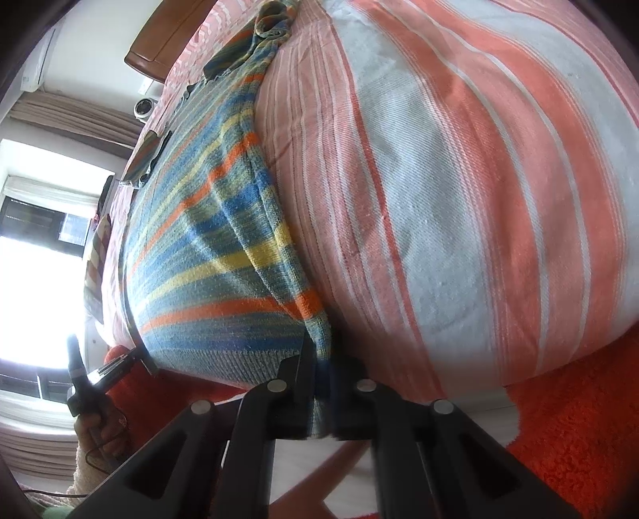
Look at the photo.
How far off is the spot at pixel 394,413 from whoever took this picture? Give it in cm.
6.2 centimetres

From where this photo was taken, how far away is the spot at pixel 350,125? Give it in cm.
8.7 centimetres

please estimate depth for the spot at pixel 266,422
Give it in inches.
2.3 inches

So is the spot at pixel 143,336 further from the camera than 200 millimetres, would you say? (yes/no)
Yes

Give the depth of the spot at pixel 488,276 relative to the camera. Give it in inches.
2.4 inches

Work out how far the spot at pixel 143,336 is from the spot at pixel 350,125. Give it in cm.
32.0 centimetres

